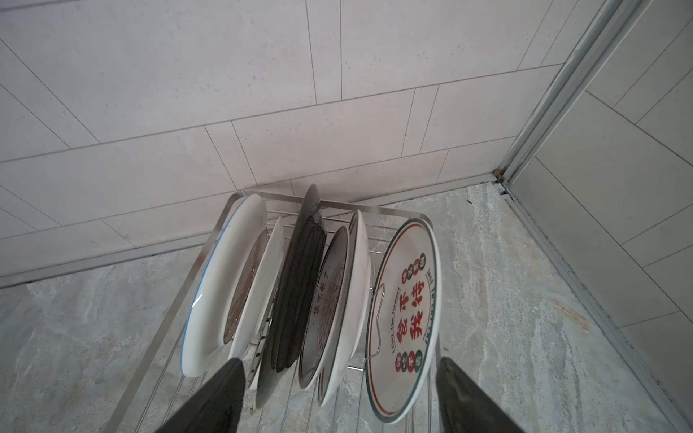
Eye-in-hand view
<question>Does a move to the right take the gripper away from the rack at <157, 391>? Return a boolean.</question>
<answer>True</answer>
<question>Quick check: is the white plate at <203, 337> left or right of the hand in the frame?</question>
<answer>Left</answer>
<question>In the camera frame, which vertical direction should the end effector take to move toward the rack at <157, 391>: up or down?</question>
<answer>Down</answer>
<question>is the rack at <157, 391> farther from the camera than the white plate at <203, 337> or closer? one word please</question>
<answer>Farther</answer>
